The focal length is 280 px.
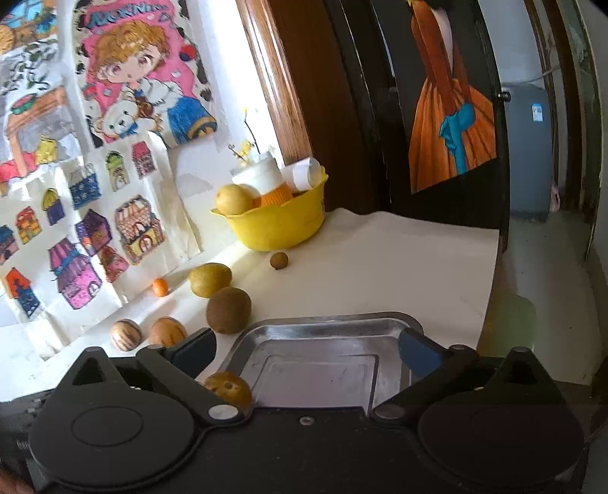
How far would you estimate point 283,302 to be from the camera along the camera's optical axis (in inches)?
14.54

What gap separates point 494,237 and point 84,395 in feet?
1.511

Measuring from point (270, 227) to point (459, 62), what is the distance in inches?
35.48

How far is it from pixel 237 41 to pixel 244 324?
0.546m

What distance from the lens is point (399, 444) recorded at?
0.045 m

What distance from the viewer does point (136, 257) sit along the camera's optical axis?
16.58 inches

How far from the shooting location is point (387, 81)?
618 millimetres

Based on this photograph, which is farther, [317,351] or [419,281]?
[419,281]

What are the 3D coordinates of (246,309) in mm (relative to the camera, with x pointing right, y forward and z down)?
(-75, 338, 57)

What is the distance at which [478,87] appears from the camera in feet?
2.548

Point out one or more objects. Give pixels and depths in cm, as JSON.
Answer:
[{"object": "tray", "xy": [327, 331], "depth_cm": 28.9}, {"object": "round yellow-brown fruit", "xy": [228, 388], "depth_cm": 22.0}]

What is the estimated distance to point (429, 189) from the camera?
0.819 metres

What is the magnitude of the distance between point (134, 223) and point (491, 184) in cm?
124.7

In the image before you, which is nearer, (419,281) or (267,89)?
(419,281)

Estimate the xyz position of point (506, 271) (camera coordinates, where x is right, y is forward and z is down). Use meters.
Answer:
(0.952, 1.120, 0.044)

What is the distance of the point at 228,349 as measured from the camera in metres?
0.316

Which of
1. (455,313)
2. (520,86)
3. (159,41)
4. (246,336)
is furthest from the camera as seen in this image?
(520,86)

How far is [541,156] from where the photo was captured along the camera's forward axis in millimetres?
1122
